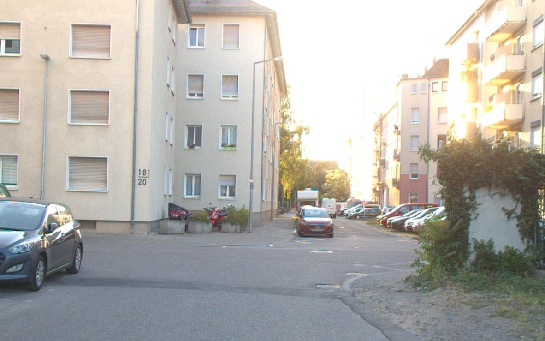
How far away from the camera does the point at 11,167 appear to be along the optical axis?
106 feet

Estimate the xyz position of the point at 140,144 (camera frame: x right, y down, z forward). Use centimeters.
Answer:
(-572, -107, 3214)

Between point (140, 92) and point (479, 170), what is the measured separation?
20539mm

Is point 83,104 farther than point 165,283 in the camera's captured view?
Yes

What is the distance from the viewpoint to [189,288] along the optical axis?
1399 centimetres

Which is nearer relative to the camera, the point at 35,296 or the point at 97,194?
the point at 35,296

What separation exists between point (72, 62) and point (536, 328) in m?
26.8

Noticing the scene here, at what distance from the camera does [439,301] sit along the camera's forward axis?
471 inches

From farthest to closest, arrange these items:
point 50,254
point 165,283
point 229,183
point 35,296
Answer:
1. point 229,183
2. point 165,283
3. point 50,254
4. point 35,296

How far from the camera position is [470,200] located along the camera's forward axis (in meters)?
14.6

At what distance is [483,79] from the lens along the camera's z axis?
168 ft

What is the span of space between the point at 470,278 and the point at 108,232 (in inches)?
852

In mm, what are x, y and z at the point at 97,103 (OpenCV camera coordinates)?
(-7678, -2798, 32444)

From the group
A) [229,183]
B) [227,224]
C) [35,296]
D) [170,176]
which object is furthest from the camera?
[229,183]

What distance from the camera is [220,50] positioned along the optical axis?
49.1m

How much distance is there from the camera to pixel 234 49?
4942 centimetres

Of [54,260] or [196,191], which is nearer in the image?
[54,260]

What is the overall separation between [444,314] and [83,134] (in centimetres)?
2393

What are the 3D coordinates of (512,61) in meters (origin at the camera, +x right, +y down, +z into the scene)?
(14.48, -6.27, 45.96)

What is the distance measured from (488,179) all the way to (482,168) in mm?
228

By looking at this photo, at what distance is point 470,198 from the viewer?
48.0ft

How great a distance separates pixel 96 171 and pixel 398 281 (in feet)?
65.3

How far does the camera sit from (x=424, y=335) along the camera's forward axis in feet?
31.3
